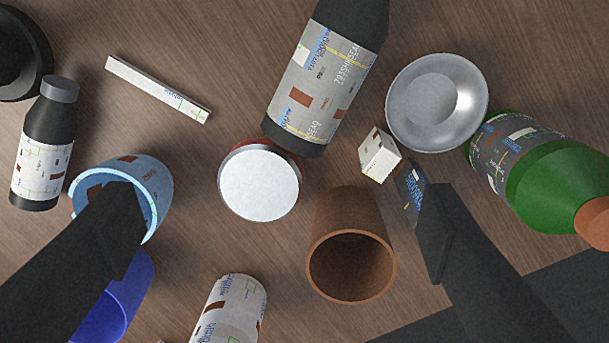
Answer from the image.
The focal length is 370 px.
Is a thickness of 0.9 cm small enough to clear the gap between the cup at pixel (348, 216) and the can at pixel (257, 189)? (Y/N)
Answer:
Y
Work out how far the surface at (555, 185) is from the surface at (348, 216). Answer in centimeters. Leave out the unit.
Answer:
15.2
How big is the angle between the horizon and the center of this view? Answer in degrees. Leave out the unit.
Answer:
67
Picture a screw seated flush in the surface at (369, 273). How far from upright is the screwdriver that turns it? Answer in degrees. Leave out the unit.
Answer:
88
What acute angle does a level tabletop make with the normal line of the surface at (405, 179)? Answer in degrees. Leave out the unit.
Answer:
0
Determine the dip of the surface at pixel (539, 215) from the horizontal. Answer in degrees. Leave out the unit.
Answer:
57
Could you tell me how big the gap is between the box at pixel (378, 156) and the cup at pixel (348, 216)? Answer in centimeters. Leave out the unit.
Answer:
3.1
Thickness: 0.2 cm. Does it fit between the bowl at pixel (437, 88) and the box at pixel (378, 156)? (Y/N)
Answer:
Y
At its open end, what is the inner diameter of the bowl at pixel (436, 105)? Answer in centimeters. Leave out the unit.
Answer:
8.6
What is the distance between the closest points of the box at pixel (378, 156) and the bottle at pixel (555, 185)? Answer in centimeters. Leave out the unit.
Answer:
7.1
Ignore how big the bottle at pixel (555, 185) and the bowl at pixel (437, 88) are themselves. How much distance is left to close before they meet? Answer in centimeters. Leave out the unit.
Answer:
0.7
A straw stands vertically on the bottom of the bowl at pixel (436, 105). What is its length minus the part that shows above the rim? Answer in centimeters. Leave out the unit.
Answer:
2.2
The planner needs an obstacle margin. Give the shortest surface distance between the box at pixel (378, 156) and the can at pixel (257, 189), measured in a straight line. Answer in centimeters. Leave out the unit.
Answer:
5.7
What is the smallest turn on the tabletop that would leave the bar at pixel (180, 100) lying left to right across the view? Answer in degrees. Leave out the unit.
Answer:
31
